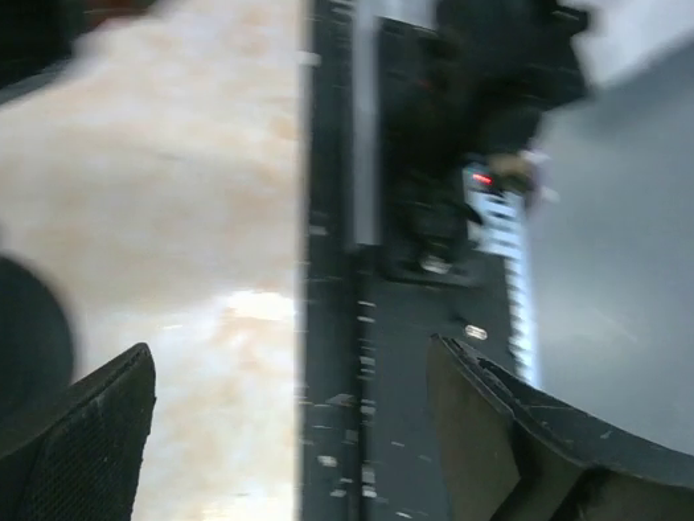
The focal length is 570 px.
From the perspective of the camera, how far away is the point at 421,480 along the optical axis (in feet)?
1.115

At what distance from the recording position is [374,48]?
0.423m

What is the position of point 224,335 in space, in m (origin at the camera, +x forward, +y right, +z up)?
(0.320, -0.070, -0.042)

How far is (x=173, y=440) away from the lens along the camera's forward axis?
0.954 feet

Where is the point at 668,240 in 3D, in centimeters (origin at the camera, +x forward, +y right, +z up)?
(49.5, 26.4, 1.6)

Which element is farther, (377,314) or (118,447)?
(377,314)

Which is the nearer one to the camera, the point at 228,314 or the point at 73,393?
the point at 73,393

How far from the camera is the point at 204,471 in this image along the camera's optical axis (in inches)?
11.53

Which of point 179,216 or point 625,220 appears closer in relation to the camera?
point 179,216

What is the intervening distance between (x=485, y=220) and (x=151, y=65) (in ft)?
0.815

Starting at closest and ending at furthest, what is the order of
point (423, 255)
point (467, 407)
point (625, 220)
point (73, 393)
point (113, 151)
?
point (73, 393)
point (467, 407)
point (113, 151)
point (423, 255)
point (625, 220)

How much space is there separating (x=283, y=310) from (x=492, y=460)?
0.796 feet

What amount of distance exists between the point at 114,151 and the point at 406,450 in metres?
0.247

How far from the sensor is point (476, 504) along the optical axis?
114 mm

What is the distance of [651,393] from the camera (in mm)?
435

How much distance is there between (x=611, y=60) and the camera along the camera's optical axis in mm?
282

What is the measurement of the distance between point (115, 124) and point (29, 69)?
0.248m

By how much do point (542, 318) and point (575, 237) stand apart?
3.09 inches

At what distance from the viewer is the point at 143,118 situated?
0.338 m

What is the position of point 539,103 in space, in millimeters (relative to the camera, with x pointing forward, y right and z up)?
(297, 96, 78)

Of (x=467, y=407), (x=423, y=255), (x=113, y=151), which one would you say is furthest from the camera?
(x=423, y=255)

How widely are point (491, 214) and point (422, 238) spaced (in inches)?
2.83

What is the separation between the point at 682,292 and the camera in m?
0.483
